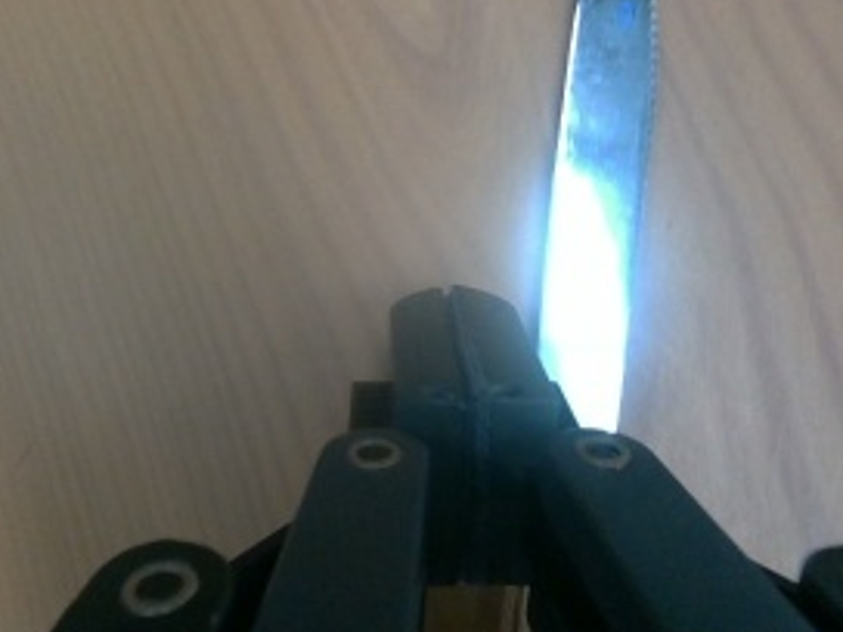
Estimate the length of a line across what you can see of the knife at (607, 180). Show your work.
Real size ~ 1.5 cm
Endpoints: (552, 175), (641, 184)
Size in pixels = sqrt((641 - 552)**2 + (184 - 175)**2) = 89 px
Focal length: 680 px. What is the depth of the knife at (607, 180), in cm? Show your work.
Distance = focal length * real size / size in pixels = 680 * 1.5 / 89 = 11.5 cm
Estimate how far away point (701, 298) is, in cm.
10.9
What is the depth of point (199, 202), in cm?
12.0
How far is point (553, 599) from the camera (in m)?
0.068
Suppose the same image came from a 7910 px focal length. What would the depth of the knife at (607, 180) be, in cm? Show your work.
Distance = focal length * real size / size in pixels = 7910 * 1.5 / 89 = 133.3 cm
